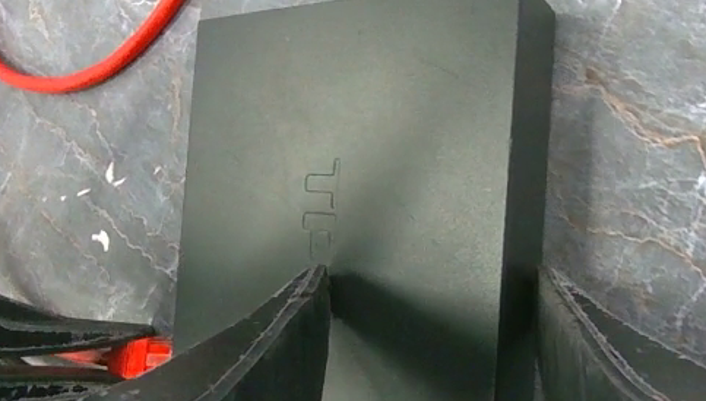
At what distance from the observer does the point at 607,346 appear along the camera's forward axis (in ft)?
0.296

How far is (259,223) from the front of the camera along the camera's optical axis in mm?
167

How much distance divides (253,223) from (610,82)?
9.5 centimetres

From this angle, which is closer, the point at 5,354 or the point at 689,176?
the point at 689,176

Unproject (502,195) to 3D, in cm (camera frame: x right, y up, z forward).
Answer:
(3.1, 0.1, 12.9)

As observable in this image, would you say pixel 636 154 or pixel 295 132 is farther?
pixel 295 132

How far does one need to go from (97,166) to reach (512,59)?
18.1cm

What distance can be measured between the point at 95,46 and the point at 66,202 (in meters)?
0.063

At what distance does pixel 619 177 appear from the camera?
0.140 meters

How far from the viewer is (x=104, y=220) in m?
0.251

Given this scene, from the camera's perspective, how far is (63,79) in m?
0.265

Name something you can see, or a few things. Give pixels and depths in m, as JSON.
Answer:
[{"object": "switch", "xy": [405, 117], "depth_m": 0.144}]

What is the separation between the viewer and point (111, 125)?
0.830ft

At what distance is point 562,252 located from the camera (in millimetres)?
147

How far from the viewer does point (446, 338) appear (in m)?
0.134

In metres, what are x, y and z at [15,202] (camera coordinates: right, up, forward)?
(-0.141, -0.001, 0.287)

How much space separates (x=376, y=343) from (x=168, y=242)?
11.1 centimetres

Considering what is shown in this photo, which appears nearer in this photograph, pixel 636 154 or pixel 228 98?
pixel 636 154
